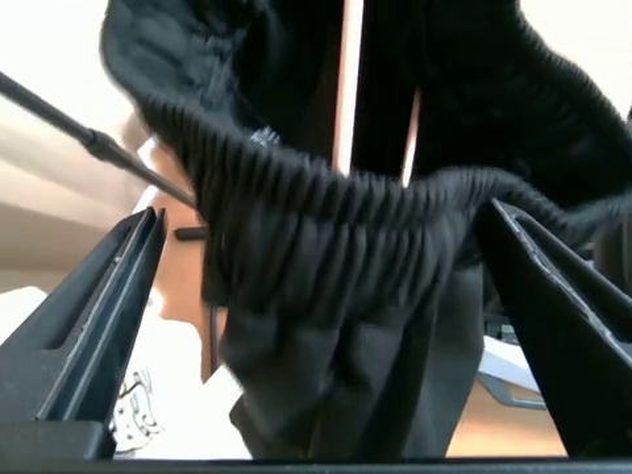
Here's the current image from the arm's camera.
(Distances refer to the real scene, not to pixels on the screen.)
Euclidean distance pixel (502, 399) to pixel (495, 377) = 5 centimeters
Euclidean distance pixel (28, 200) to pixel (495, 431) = 124 centimeters
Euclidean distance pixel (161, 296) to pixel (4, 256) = 59 centimeters
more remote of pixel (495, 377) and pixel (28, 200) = pixel (495, 377)
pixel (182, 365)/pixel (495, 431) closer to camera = pixel (182, 365)
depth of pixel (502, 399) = 106 centimeters
